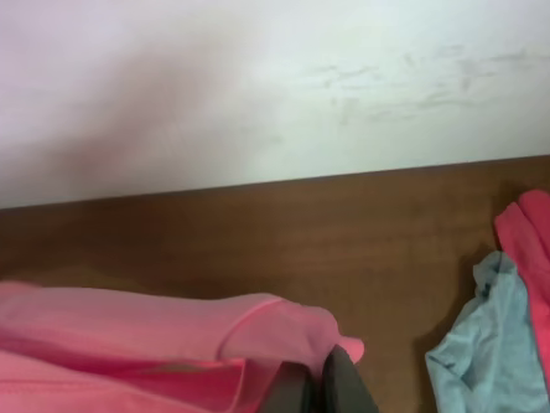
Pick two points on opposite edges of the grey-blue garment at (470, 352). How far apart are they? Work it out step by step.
Physical size ≈ 13.0 cm
Edge pixels: (426, 359), (535, 344)
Apparent size = √((535 − 426)² + (359 − 344)²) = 110 px
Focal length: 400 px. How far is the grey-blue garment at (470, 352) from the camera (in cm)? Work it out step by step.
Distance = focal length × physical size / apparent size = 400 × 13.0 / 110 = 47.3 cm
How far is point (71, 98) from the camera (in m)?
0.455
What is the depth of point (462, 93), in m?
0.467
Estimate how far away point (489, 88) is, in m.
0.460
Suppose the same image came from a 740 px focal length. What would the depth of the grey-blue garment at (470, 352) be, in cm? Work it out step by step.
Distance = focal length × physical size / apparent size = 740 × 13.0 / 110 = 87.5 cm
